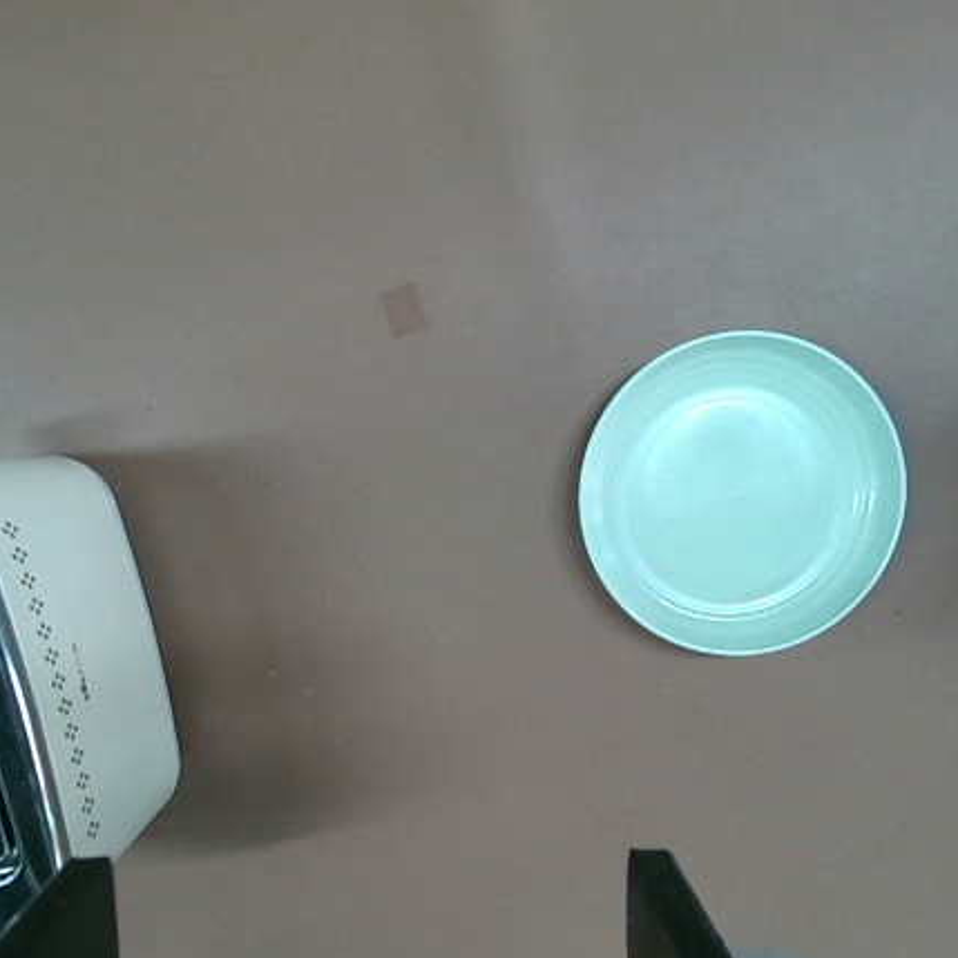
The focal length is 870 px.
- Robot, how far forward along the gripper's axis is the toaster at pixel (45, 650) from your fingertips? (Unit: centimeters) Return JSON.
- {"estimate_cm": 26.7}
- Does the toaster at pixel (45, 650) lie on the left-hand or right-hand side of the gripper? Return JSON.
- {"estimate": "left"}
